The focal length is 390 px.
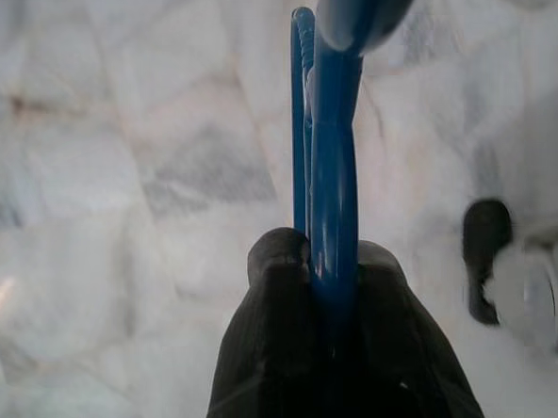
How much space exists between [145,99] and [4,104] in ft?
1.188

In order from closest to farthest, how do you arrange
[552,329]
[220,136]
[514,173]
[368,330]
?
[368,330], [552,329], [514,173], [220,136]

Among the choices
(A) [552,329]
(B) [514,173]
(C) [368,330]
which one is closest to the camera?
(C) [368,330]

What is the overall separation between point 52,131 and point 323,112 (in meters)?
0.892

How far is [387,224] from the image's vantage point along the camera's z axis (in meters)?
0.619

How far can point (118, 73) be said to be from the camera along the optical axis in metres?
0.747

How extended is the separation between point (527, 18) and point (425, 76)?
0.541ft

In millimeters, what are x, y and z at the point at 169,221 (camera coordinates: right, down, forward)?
(-207, 25, 720)

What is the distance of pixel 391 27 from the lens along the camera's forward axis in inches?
2.47

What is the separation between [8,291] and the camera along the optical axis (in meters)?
0.841

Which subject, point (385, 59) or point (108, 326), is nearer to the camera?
point (385, 59)

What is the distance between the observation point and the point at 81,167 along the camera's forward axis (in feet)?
2.554

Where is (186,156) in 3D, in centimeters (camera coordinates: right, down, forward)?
(-17.2, -9.6, 70.7)

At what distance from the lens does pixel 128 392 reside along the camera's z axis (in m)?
0.757

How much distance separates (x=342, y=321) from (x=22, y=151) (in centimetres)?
95.5

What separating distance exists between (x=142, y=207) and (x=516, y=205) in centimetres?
64.6

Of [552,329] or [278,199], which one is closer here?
[552,329]

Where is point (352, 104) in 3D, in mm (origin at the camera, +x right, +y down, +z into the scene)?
(13, -18, 65)

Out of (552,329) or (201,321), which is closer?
(552,329)

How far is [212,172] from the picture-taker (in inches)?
27.37

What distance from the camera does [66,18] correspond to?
79.4 centimetres

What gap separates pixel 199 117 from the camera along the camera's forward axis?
27.43 inches

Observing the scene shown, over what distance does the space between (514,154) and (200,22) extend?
57.6 centimetres
